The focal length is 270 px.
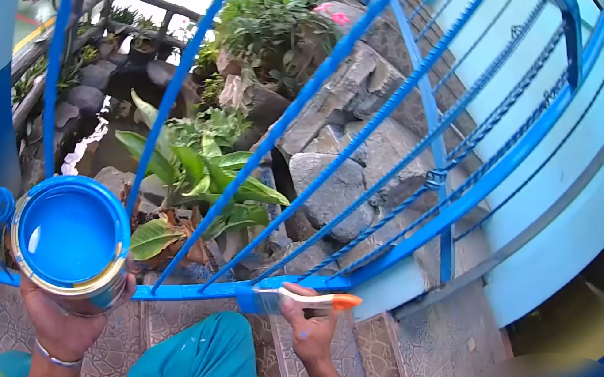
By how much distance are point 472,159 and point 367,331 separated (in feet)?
3.824

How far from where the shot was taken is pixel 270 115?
4.141ft

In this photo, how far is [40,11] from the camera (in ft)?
7.341

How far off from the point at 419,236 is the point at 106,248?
2.525ft

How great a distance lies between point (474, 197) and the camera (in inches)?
26.50

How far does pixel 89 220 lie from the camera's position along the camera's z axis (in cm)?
17.2

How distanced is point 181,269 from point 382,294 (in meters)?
0.649

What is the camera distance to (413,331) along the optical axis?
802 millimetres

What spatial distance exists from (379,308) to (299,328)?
57.9 centimetres

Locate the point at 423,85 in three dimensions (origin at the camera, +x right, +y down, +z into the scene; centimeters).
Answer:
(44.7, -35.3, 85.3)

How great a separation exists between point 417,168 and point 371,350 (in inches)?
23.62

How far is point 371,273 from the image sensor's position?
0.839 m

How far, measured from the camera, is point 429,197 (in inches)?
37.52

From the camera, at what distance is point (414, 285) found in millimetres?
735

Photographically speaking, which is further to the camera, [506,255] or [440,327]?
[440,327]

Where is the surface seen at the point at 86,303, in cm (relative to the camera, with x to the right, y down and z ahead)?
(-20.7, 12.3, 19.0)

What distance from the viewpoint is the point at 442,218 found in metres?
0.726

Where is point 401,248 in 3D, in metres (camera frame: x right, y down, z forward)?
(0.304, 0.182, 0.773)

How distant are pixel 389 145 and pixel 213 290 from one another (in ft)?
2.199
